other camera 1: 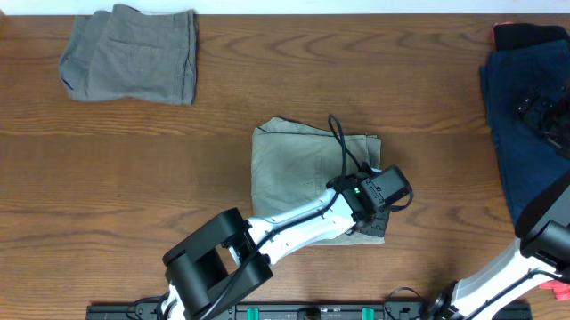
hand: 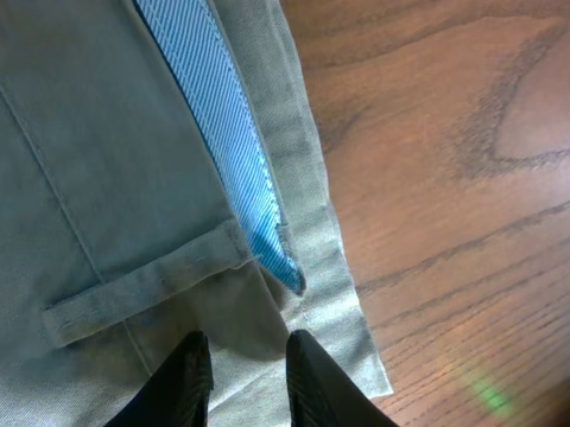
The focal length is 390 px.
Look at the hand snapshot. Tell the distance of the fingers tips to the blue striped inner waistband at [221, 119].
~0.060 m

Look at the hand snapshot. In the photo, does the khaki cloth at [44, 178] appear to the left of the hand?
yes

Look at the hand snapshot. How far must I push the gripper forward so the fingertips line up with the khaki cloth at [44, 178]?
~0.018 m

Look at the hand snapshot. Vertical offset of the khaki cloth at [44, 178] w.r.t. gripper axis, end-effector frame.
up: 0.038 m

